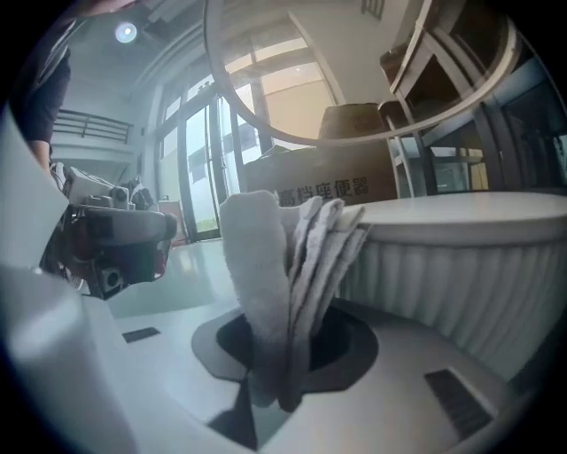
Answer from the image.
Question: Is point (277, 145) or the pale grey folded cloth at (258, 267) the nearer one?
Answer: pale grey folded cloth at (258, 267)

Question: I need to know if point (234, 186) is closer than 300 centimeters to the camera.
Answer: Yes

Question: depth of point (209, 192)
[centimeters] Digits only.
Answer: 184.4

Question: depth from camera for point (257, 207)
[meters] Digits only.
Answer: 0.071

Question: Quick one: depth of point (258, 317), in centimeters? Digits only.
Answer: 6.7

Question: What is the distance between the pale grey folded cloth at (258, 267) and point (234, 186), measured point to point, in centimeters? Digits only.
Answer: 192.9

